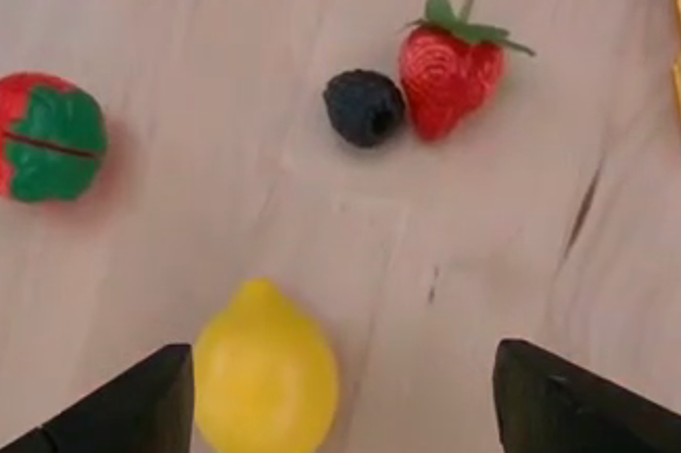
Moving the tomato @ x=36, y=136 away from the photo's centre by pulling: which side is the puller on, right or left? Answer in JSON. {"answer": "left"}
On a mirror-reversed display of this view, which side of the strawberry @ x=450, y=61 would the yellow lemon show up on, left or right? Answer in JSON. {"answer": "right"}
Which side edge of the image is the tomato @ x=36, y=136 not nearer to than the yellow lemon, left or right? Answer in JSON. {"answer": "right"}
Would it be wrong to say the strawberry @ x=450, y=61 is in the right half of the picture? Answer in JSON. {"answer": "no"}
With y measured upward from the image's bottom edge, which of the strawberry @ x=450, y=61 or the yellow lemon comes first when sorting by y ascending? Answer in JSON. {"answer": "the yellow lemon"}
